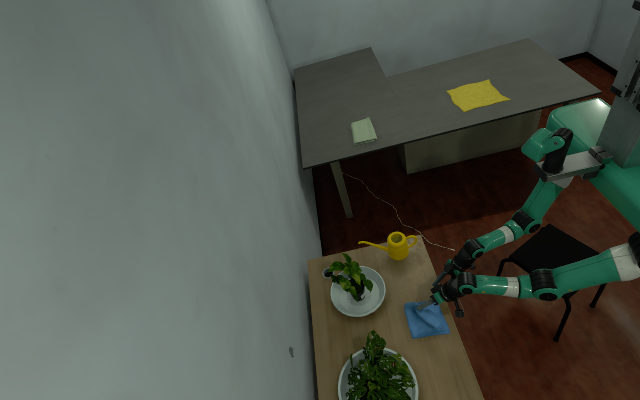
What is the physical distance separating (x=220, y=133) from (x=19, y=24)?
65.0 centimetres

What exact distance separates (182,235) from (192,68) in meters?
0.534

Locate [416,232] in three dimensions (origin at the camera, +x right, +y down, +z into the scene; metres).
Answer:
(0.745, 0.251, 2.677)

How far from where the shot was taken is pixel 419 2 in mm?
3125

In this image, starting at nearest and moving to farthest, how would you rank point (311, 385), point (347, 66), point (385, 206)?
point (311, 385) → point (385, 206) → point (347, 66)

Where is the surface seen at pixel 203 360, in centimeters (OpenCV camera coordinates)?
(-23.0, 31.7, 68.6)

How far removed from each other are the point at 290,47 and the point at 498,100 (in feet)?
6.344

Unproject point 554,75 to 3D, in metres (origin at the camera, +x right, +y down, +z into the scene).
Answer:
(1.598, -0.848, 2.364)

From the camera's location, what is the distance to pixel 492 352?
6.546 feet

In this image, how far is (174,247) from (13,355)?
1.115 feet

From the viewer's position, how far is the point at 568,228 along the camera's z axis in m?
2.395

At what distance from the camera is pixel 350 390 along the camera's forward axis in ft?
3.925

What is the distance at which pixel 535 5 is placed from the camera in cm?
323.8

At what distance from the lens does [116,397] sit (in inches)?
18.06

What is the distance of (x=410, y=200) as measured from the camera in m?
2.907

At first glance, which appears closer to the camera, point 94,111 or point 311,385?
point 94,111

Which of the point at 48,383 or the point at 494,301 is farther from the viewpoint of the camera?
the point at 494,301

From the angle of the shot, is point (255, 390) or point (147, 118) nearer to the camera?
point (147, 118)

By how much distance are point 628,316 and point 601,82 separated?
243.9 cm

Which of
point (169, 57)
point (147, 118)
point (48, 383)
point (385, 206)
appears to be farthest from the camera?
point (385, 206)

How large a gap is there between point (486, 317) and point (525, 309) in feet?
0.767

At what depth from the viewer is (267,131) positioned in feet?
5.894

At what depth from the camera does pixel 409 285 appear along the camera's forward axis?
1.590m
